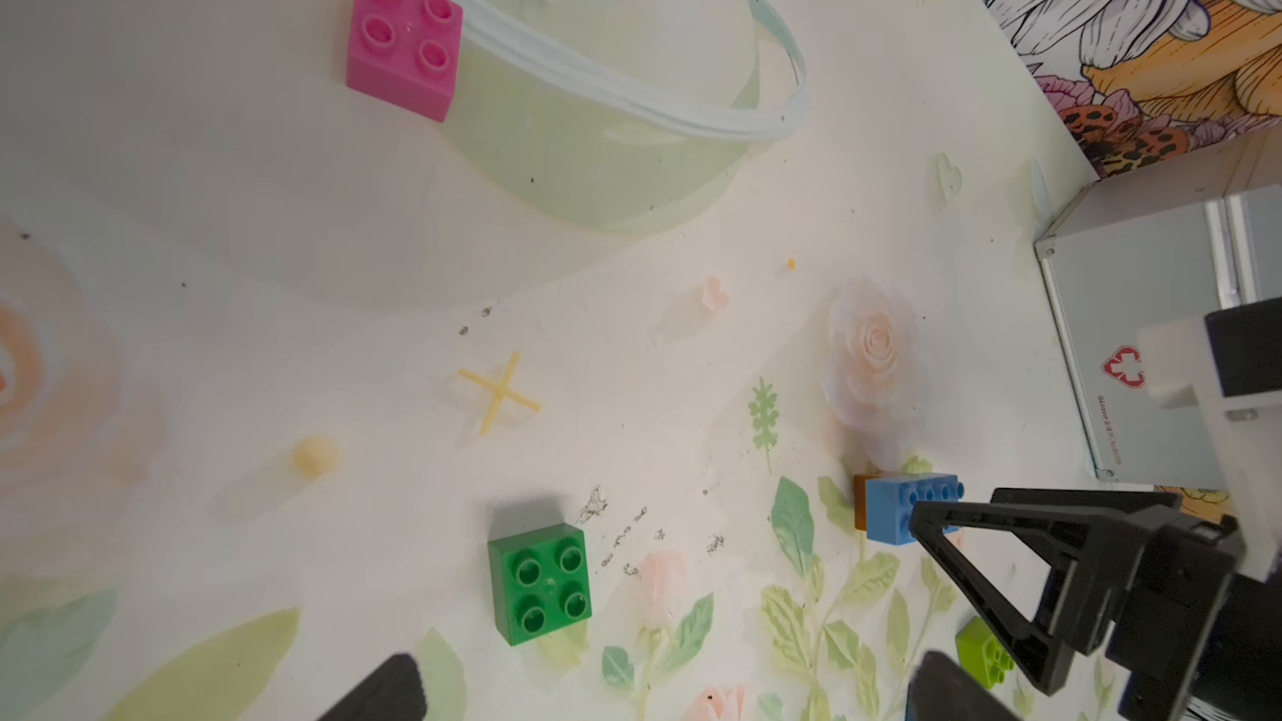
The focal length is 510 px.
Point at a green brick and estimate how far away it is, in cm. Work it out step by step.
Position in the image: (542, 583)
Opposite edges: (492, 589), (588, 578)
Apparent size = √((588 - 492)² + (589 - 578)²) = 97 px
Actual size ≈ 3.4 cm
Distance from the camera = focal length × actual size / apparent size = 510 × 3.4 / 97 = 17.9 cm
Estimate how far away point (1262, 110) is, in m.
0.476
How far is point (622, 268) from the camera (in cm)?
23.1
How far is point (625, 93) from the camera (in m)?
0.236
